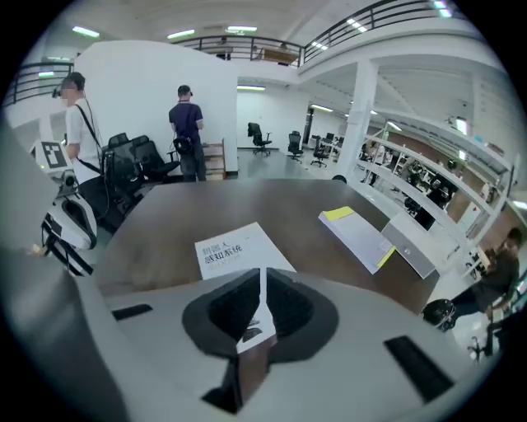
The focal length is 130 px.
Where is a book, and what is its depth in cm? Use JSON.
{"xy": [240, 246], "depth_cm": 32.0}
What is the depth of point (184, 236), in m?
0.333
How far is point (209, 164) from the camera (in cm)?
213.6
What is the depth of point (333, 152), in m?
4.878
